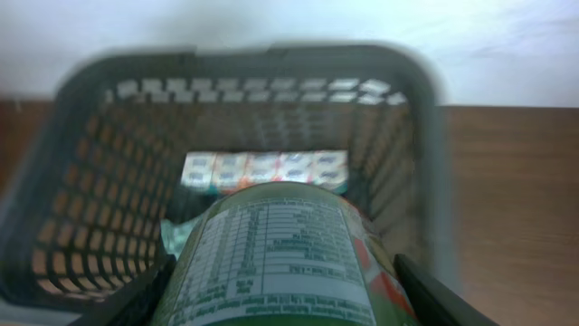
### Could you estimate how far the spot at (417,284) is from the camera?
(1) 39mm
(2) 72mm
2

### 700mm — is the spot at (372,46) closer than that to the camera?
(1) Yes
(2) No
1

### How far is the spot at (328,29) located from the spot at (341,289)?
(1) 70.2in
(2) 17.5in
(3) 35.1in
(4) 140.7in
2

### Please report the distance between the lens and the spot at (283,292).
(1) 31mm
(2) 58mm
2

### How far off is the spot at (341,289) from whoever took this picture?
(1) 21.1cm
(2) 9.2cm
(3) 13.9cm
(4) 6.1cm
4

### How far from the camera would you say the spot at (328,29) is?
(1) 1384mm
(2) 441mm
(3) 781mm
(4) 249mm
2

